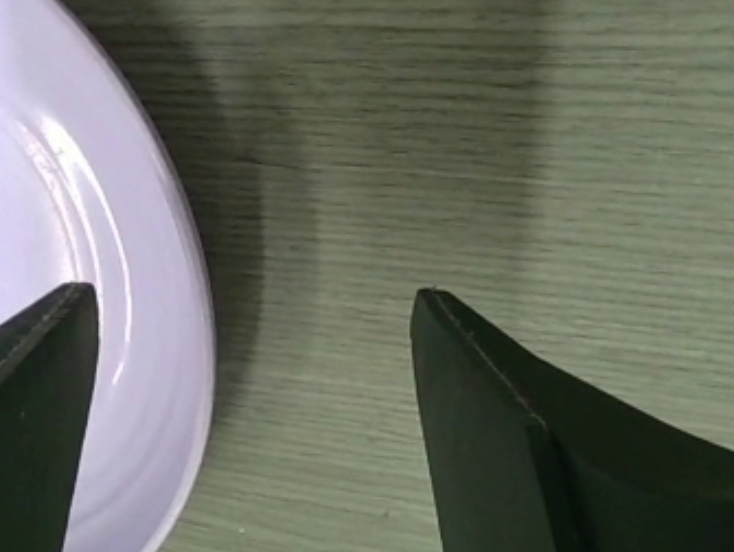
| measured depth of point (x=380, y=71) | 7.0 in |
| depth at point (x=513, y=239) | 7.3 in |
| point (x=397, y=513) camera range | 8.6 in |
| point (x=250, y=119) camera depth | 7.3 in |
| point (x=165, y=213) depth value | 7.0 in |
| measured depth of point (x=331, y=18) | 6.9 in |
| depth of point (x=62, y=226) | 7.9 in |
| Euclidean distance point (x=397, y=513) to point (x=250, y=119) | 4.1 in |
